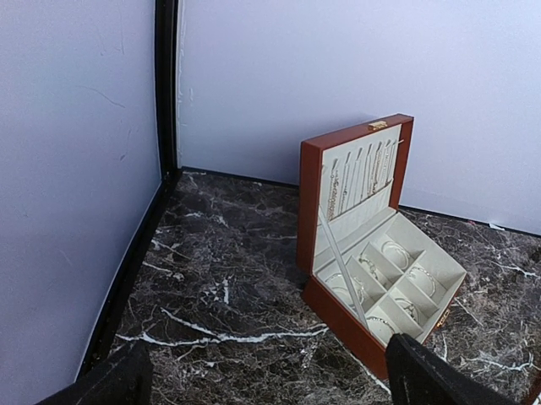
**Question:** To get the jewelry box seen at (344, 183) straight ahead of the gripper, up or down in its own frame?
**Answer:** down

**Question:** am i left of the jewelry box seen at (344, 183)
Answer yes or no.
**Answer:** yes

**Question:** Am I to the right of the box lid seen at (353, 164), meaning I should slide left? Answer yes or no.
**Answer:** no

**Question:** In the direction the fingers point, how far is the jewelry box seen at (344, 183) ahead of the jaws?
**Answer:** 27.9cm

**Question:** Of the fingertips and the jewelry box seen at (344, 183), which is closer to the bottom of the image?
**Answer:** the fingertips

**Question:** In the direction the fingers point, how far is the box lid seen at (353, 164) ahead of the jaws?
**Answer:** 28.4cm

